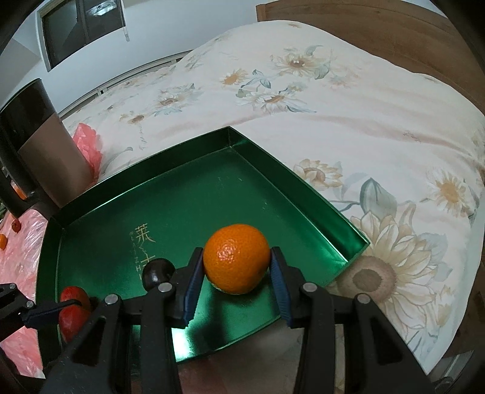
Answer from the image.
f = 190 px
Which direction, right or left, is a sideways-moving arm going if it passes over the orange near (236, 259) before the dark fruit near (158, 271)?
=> left
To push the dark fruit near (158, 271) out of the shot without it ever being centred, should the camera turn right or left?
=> right
